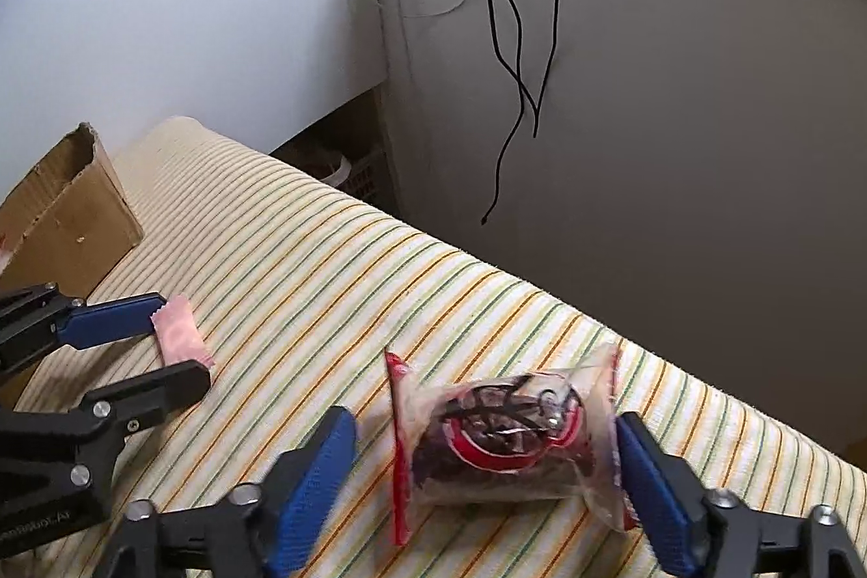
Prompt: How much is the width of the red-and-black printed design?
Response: The physical width of the red-and-black printed design comes out to 0.021 m.

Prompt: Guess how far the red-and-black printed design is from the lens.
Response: From where the picture was taken, the red-and-black printed design is about 0.087 m away.

